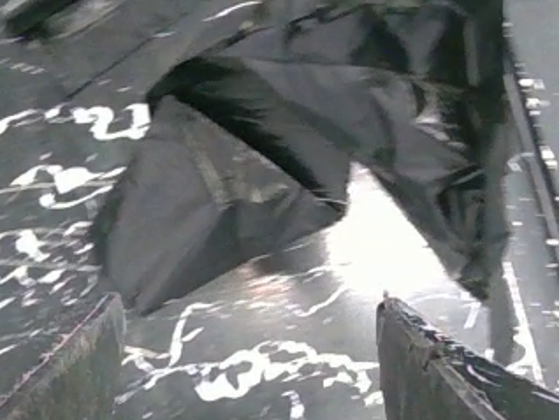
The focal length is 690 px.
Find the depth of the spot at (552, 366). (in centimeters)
42.4 cm.
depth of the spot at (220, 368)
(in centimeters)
About 41.3 cm from the camera.
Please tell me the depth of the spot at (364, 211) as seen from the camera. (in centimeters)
That's 43.4 cm.
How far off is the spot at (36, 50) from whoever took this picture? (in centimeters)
It's 44.6 cm away.
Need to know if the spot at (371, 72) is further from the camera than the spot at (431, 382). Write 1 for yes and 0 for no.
1
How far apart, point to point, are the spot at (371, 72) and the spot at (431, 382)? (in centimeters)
About 11.8 cm, straight-line.
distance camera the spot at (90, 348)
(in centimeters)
Around 11.6 cm.
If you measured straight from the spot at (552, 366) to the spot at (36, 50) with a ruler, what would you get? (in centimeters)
Around 38.6 cm.
